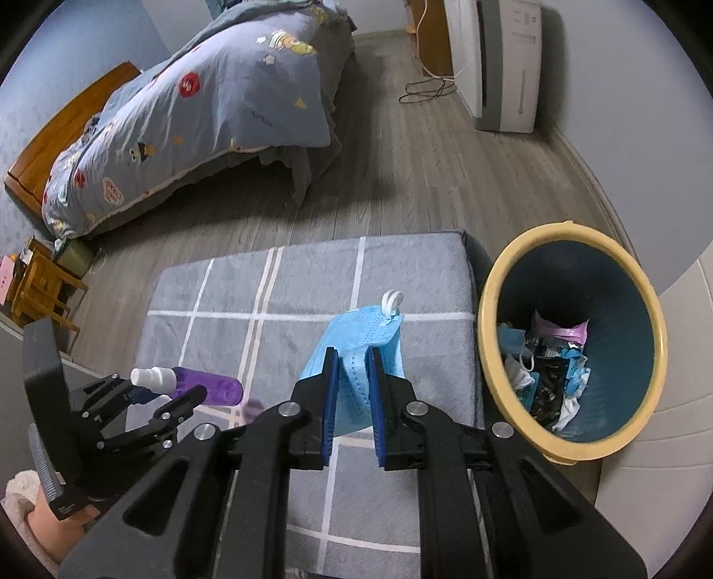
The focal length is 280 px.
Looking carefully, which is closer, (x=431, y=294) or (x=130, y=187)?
(x=431, y=294)

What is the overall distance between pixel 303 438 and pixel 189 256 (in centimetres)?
91.1

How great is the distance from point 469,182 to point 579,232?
0.479 meters

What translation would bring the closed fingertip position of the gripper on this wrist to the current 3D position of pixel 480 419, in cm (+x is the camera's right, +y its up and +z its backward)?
(11.8, -8.3, -8.7)

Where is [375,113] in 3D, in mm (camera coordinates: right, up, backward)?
(92, 725, -942)

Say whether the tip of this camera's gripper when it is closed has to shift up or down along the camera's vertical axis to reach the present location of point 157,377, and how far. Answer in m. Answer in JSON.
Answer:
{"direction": "down", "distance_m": 0.032}

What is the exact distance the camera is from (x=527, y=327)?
0.400m

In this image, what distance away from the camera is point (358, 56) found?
152.1 centimetres

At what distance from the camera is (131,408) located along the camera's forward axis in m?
0.312

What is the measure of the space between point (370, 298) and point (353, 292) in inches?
0.91

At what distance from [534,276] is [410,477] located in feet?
0.909

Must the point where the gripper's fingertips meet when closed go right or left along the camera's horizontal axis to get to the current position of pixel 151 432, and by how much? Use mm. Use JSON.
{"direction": "left", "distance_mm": 139}

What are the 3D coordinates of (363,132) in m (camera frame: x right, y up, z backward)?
(0.039, 0.584, -0.882)

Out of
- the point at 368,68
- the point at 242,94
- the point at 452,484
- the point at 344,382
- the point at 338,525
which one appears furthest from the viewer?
the point at 368,68

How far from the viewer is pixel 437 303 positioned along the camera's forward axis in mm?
281

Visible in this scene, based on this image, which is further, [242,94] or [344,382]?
[242,94]

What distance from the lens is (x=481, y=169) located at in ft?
2.201

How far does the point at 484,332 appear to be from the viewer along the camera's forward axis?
0.729 feet

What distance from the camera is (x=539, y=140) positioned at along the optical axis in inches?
27.03

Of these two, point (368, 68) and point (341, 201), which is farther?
point (368, 68)

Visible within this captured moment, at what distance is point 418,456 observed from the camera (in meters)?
0.064

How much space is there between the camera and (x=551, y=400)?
0.305 m

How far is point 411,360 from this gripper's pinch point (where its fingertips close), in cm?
14.7

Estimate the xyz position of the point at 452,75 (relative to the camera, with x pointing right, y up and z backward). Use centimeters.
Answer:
(52.3, 113.9, -102.9)

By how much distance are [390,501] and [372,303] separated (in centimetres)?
21.1

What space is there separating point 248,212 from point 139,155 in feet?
1.572

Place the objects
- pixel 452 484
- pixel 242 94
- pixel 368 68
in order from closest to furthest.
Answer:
pixel 452 484, pixel 242 94, pixel 368 68
